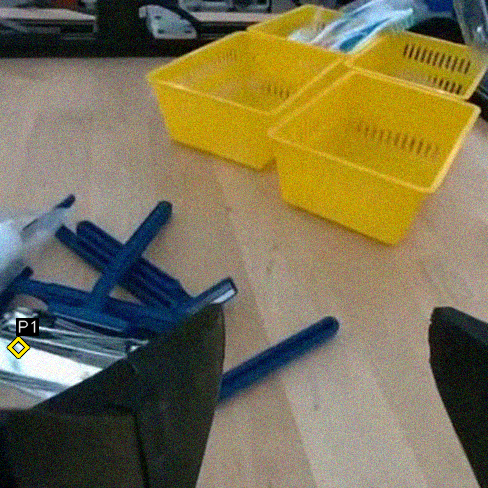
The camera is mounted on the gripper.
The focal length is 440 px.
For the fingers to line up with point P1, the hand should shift 137 millimeters left.
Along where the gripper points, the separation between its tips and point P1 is 81 millimeters.
